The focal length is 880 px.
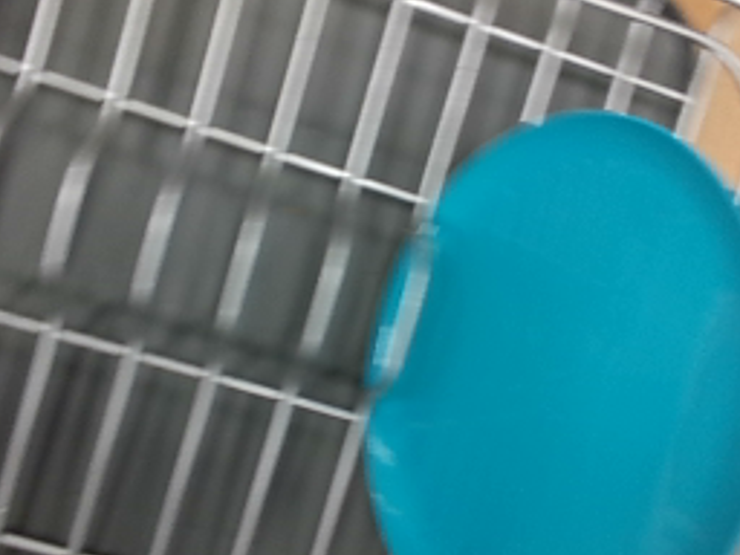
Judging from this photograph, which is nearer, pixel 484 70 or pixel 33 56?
pixel 33 56

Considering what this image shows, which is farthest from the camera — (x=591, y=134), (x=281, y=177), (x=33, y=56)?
(x=281, y=177)

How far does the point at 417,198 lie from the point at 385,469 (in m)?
0.108

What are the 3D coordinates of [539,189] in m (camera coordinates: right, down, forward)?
(0.059, -0.031, 0.307)

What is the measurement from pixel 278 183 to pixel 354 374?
85 mm

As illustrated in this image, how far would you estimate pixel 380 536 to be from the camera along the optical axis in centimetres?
37.6

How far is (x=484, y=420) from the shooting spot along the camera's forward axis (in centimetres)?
31.8

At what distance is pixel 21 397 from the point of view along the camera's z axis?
35.3 cm

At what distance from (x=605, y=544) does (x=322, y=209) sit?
0.171 metres

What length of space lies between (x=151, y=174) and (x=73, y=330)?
0.226 feet

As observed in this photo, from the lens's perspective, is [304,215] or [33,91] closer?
[33,91]

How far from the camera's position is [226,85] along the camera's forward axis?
0.354 meters

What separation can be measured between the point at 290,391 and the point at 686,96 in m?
0.200

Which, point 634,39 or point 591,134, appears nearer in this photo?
point 591,134

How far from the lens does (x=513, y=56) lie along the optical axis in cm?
37.0

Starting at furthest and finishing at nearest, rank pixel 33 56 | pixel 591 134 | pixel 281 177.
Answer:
pixel 281 177 → pixel 33 56 → pixel 591 134

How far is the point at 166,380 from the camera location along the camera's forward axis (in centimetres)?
35.8

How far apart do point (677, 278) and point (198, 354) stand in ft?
0.627

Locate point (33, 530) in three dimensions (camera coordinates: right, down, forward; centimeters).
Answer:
(-13.4, 10.1, 35.6)

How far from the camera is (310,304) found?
1.199 feet

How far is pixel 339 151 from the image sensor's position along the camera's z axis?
0.363m

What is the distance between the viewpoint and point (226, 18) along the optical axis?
34.3cm

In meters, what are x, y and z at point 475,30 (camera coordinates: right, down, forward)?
(0.041, -0.097, 0.347)
